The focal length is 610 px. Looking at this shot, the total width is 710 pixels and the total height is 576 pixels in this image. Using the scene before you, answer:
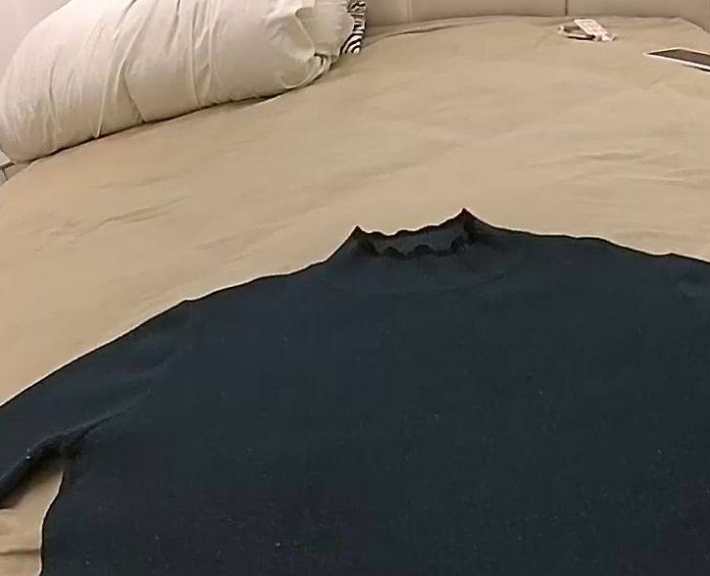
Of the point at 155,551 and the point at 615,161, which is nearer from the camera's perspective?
the point at 155,551

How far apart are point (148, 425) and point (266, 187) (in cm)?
43.1

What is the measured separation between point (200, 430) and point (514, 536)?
20.9 centimetres

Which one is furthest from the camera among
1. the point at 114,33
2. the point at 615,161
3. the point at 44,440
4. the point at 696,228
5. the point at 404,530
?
the point at 114,33

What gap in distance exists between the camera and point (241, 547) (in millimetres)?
283

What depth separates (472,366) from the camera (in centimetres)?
35.4

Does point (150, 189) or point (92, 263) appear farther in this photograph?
point (150, 189)

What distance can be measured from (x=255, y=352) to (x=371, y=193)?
0.974ft

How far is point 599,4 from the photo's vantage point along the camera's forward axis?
158.0 centimetres

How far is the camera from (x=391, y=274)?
18.33 inches

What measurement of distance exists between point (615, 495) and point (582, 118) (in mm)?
655

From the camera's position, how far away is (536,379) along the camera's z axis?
332 millimetres

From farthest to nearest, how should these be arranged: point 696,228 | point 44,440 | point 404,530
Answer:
point 696,228
point 44,440
point 404,530

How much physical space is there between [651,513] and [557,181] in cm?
43.3

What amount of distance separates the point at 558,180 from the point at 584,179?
0.028m

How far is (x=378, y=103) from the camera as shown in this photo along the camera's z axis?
1009 mm

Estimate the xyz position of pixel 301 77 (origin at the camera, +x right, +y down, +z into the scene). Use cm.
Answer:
(-13.4, -44.9, 124.1)

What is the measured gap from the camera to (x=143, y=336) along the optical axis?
490 mm

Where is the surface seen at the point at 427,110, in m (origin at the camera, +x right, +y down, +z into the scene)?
(0.096, -0.279, 0.919)

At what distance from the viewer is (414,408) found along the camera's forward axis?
13.23 inches

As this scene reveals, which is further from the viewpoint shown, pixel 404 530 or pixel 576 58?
pixel 576 58

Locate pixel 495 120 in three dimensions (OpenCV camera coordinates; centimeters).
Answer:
(18.1, -24.2, 82.0)

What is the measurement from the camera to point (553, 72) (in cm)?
102.3
